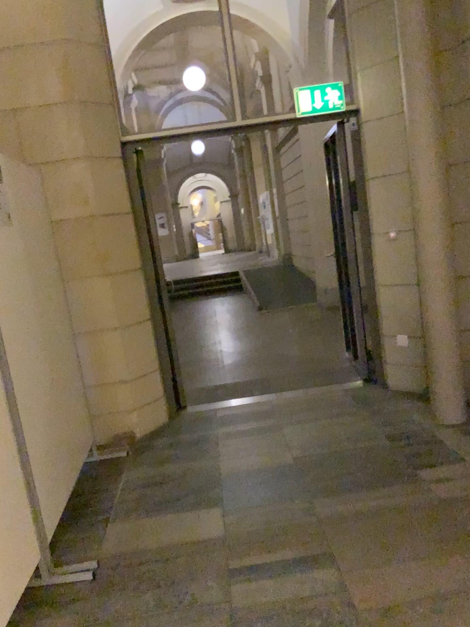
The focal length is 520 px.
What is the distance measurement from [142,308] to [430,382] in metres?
2.10

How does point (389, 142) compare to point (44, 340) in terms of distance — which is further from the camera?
point (389, 142)

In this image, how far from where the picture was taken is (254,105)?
13.2 ft

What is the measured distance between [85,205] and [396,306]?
2388mm

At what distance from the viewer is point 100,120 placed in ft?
11.9

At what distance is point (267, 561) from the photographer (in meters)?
2.22

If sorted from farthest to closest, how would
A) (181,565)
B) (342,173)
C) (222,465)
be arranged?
(342,173)
(222,465)
(181,565)

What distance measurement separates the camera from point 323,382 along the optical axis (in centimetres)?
450

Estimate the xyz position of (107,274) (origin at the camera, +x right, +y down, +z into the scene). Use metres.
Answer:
(-0.90, -0.23, 3.72)

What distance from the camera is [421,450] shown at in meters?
3.02

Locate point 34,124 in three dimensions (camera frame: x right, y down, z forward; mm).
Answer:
(-1356, -1234, 3551)

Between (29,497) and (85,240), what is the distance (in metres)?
1.94

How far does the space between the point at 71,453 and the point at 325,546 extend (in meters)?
1.52

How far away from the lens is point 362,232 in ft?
13.6

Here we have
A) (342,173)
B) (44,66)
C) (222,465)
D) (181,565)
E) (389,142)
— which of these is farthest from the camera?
(342,173)

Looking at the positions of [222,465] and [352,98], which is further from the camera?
[352,98]

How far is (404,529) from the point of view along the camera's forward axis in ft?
7.60

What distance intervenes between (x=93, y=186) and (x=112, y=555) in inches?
93.2

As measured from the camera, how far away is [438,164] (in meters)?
3.20

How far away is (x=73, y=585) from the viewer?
2.24m

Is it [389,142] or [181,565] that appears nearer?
[181,565]

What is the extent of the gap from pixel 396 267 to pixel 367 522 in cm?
205

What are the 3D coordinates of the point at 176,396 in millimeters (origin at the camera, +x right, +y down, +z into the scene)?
(-484, 756, 4387)
